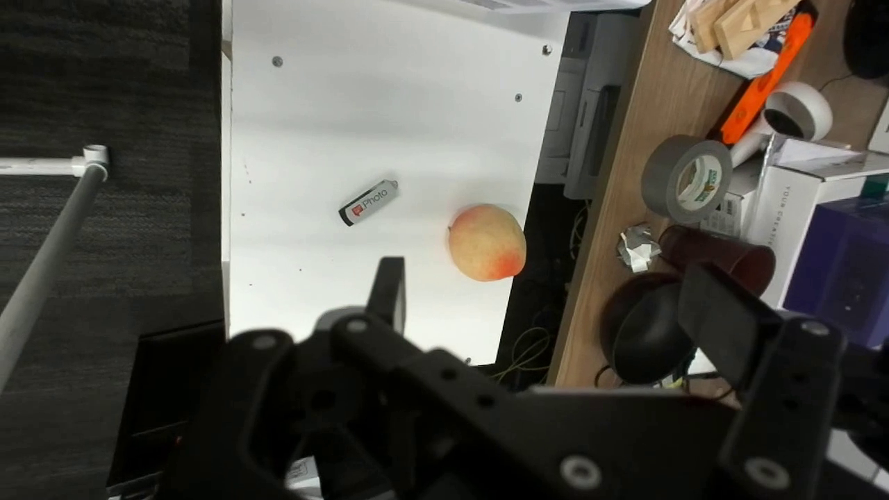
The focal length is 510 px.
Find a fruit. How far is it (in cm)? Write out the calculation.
Location: (487, 243)
Edges: (480, 204), (492, 281)
Size in the image = √((492 - 480)² + (281 - 204)²) = 78 px
Physical size ≈ 7.5 cm
Distance = focal length × physical size / size in the image = 510 × 7.5 / 78 = 49.0 cm
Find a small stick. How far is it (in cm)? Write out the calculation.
Location: (369, 201)
Edges: (342, 220), (397, 182)
Size in the image = √((397 - 342)² + (220 - 182)²) = 67 px
Physical size ≈ 6.2 cm
Distance = focal length × physical size / size in the image = 510 × 6.2 / 67 = 47.2 cm
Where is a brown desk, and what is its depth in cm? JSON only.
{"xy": [649, 96], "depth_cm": 65.4}
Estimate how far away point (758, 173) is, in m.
0.694
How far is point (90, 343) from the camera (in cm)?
117.3
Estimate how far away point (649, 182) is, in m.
0.696
